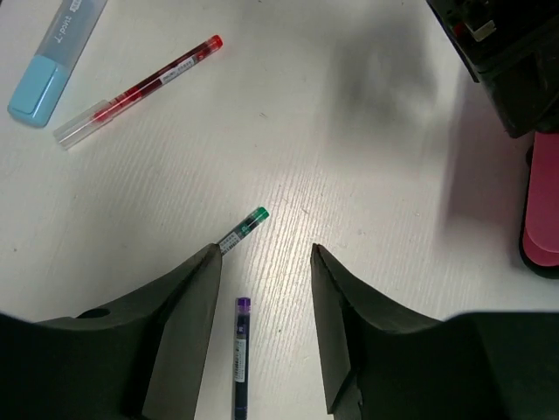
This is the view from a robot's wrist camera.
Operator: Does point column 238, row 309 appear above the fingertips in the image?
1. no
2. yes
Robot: 1.
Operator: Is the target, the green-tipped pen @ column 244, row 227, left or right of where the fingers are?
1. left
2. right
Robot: 1.
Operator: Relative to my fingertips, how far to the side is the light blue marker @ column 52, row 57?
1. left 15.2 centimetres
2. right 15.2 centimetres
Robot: 1.
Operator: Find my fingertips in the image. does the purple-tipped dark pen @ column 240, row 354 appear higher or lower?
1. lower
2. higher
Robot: 1.
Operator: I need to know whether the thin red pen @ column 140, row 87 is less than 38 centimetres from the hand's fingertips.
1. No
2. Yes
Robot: 2.
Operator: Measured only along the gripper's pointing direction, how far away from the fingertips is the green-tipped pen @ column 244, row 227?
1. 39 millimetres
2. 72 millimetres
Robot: 2.
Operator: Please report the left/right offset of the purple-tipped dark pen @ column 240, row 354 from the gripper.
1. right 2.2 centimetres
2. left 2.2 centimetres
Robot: 2.
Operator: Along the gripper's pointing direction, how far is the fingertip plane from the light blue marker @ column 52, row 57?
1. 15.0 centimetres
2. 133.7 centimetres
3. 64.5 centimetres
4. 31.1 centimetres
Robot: 1.
